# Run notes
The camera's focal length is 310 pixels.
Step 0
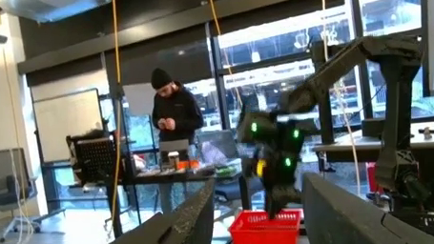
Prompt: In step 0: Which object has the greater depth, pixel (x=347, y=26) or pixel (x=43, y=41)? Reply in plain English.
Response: The farther one is pixel (x=43, y=41).

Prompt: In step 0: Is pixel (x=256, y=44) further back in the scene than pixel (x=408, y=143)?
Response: Yes

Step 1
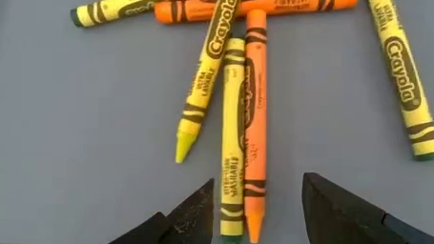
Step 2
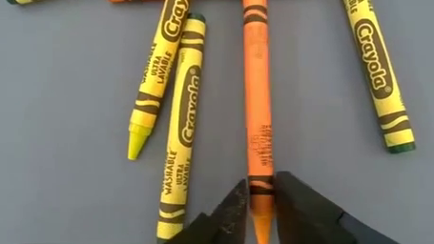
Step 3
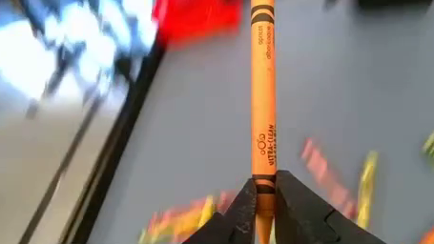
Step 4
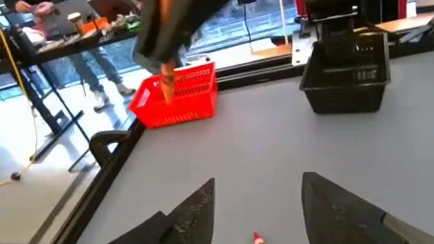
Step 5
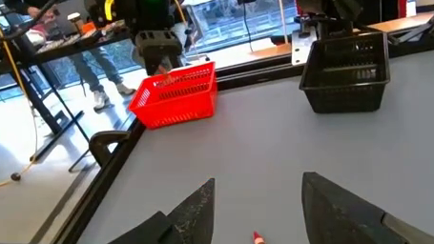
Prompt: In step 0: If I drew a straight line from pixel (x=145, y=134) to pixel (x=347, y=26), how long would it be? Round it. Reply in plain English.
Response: It comes to 8 feet.

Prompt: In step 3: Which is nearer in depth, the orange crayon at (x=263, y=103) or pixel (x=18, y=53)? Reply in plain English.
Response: The orange crayon at (x=263, y=103) is in front.

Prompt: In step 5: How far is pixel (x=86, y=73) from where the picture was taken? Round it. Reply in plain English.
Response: About 10 feet from the camera.

